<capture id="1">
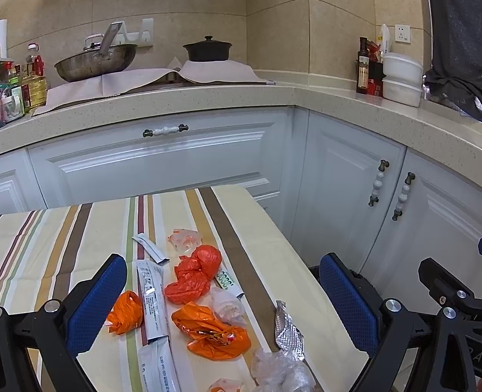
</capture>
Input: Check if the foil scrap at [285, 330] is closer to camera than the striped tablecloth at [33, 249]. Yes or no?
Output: Yes
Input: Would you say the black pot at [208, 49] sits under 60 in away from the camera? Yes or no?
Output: Yes
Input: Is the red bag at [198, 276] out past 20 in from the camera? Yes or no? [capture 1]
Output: No
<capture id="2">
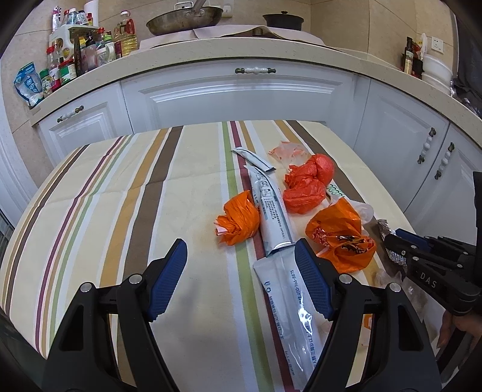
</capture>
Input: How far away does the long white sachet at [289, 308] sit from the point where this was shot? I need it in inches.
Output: I'd estimate 4.8 in.
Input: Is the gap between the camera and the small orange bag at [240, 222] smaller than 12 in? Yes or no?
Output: Yes
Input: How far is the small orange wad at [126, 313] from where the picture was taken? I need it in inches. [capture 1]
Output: 8.7 in, roughly.
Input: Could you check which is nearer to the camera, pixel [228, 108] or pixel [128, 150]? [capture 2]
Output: Should be pixel [128, 150].
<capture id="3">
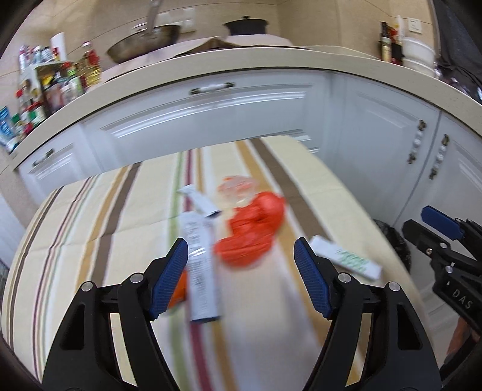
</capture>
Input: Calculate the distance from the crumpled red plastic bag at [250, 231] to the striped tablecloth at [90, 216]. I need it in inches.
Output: Estimated: 12.2 in.
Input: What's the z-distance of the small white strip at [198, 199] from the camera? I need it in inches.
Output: Roughly 10.2 in from the viewpoint.
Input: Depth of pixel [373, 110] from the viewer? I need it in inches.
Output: Around 15.8 in.
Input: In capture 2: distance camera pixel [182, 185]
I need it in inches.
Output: 10.3 in, roughly.
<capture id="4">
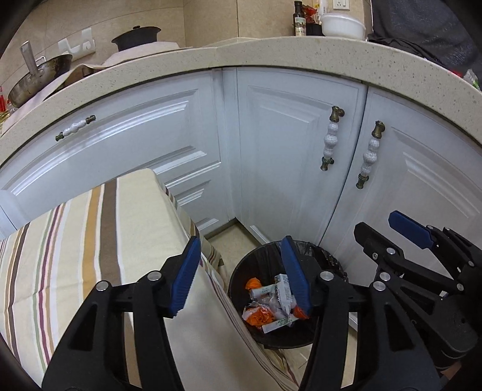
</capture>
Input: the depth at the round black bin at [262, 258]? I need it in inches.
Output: About 17.5 in.
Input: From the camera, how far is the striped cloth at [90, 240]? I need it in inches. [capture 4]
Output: That's 7.4 in.
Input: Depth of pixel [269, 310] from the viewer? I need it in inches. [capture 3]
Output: Depth: 5.7 in.
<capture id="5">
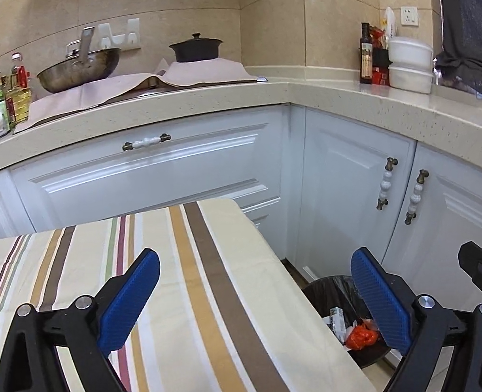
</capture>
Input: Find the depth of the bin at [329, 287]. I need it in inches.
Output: It's about 22.6 in away.
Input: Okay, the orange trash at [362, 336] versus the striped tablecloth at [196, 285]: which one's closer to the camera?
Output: The striped tablecloth sits closer.
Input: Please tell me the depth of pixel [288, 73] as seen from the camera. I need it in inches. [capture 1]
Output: 33.0 in or so.
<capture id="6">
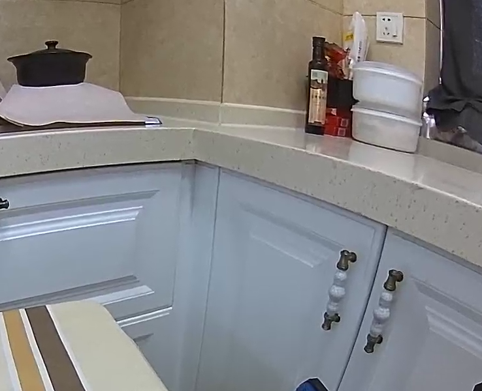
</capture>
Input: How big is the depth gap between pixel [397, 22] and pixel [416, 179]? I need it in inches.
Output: 20.3 in, approximately.
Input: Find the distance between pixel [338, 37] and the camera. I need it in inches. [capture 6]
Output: 43.8 in, roughly.
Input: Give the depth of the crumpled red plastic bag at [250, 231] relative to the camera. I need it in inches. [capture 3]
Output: It's roughly 7.0 in from the lens.
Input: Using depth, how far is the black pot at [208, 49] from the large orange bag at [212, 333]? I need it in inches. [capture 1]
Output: That's roughly 33.9 in.
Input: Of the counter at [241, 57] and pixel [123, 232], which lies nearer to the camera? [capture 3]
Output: The nearer one is pixel [123, 232].
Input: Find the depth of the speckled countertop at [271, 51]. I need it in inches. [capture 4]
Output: Estimated at 10.6 in.
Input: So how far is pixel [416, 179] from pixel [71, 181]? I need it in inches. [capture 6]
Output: Estimated: 20.1 in.
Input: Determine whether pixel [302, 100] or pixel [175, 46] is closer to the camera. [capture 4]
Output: Pixel [302, 100] is the nearer one.
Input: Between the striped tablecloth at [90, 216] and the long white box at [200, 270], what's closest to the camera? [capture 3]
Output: Looks like the long white box.
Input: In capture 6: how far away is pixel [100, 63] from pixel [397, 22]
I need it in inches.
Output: Just about 34.7 in.
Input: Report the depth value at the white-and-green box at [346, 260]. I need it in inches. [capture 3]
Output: 6.4 in, roughly.
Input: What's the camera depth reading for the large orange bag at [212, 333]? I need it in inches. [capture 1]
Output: Its depth is about 8.1 in.
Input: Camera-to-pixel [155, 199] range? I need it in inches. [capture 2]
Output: Looks like 9.5 in.
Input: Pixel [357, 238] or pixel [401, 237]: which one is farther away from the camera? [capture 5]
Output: It would be pixel [357, 238].
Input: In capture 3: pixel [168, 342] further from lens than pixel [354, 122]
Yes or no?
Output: No
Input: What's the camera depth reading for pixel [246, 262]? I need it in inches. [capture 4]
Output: That's 16.8 in.
